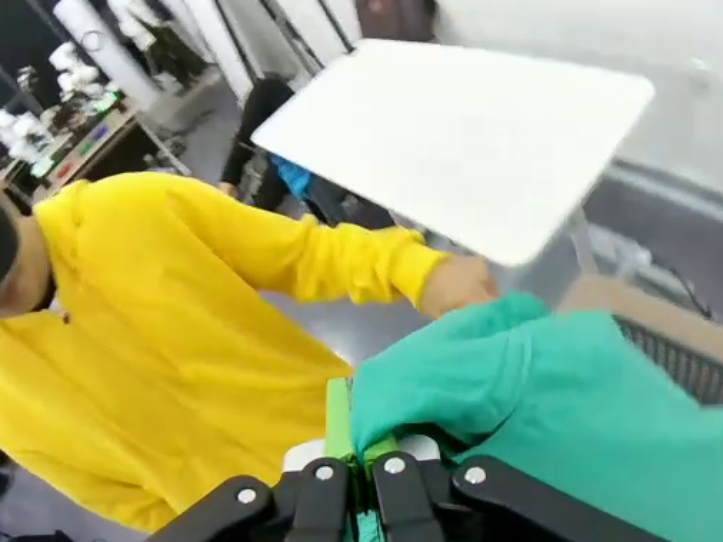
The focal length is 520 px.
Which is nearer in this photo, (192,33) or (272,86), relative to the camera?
(272,86)

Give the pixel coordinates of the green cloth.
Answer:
(572, 409)

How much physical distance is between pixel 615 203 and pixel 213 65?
4909mm

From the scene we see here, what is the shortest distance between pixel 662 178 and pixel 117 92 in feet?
14.096

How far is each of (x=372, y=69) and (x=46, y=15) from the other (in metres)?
4.625

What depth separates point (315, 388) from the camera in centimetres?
75.8

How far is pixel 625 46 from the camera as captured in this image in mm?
1473

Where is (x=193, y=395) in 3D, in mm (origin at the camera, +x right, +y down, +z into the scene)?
(-222, 165, 645)

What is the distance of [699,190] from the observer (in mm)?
1680

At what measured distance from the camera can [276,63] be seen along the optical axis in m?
3.443

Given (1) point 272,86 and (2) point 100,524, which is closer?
(2) point 100,524

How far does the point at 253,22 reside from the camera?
3.157m

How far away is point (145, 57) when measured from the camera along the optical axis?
525.6 centimetres

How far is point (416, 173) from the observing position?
1197 millimetres

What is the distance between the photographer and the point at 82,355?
567 mm

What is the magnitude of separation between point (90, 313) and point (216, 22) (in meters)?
3.313

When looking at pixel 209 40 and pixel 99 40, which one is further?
pixel 99 40

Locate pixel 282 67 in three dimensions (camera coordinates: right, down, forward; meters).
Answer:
(-0.566, -1.432, 3.435)
